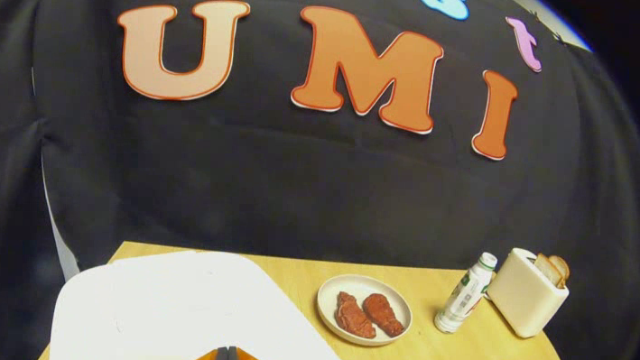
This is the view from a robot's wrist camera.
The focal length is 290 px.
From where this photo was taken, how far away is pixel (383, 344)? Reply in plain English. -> The camera is 420mm from pixel (383, 344).
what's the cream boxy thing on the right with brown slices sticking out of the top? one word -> toaster
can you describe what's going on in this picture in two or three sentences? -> a light wooden table holds a plate with two brown pieces of what looks like meat, a white and green bottle, and a cream toaster with bread in it. behind it hangs a black cloth with big orange letters u, m and i on it. a large white part, likely of the gripper, covers the lower left of the view.
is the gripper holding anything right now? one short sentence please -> no, it doesn't look like the gripper is holding anything.
